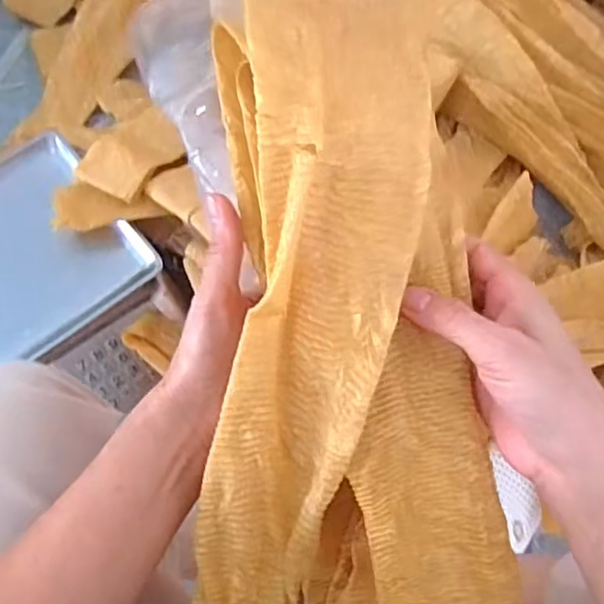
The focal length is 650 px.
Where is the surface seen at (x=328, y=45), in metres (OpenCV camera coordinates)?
(0.011, -0.104, 0.272)

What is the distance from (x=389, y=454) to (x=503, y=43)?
0.69 meters

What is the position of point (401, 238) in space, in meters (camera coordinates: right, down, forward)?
(0.044, -0.028, 0.291)

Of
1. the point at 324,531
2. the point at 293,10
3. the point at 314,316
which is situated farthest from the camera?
the point at 324,531

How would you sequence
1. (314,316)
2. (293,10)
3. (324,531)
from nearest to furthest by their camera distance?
(293,10) < (314,316) < (324,531)

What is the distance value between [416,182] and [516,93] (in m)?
0.64

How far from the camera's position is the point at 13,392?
1.198 feet

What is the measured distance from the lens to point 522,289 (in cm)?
31.7

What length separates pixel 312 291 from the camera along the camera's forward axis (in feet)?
1.00

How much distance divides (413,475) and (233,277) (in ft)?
0.44

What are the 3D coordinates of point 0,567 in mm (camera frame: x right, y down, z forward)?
(-134, 119, 283)

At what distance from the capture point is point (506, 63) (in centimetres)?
84.1

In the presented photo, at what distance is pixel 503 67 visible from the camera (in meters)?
0.84

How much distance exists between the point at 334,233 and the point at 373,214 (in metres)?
0.02

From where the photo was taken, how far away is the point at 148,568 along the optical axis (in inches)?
12.07

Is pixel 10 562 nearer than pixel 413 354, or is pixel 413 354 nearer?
pixel 10 562

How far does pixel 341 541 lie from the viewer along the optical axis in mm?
347

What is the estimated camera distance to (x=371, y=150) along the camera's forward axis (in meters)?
0.28

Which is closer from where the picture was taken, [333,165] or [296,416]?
[333,165]

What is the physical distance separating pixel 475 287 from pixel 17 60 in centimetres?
86.9

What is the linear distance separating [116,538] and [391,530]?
0.13m

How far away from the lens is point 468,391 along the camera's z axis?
326 millimetres

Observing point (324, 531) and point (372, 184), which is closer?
point (372, 184)
